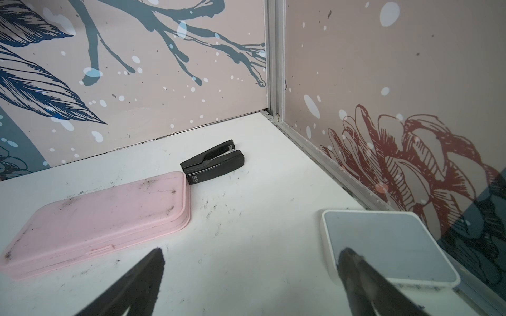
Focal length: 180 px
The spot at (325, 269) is 0 cm above the table.
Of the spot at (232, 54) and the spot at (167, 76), the spot at (232, 54) is higher.
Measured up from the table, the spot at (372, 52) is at 15 cm.
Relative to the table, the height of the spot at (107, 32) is 20 cm.
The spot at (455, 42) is 17 cm above the table.
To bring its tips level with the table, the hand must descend 11 cm.
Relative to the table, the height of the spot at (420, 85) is 13 cm.
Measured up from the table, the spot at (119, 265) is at 0 cm.
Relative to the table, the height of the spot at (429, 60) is 15 cm.
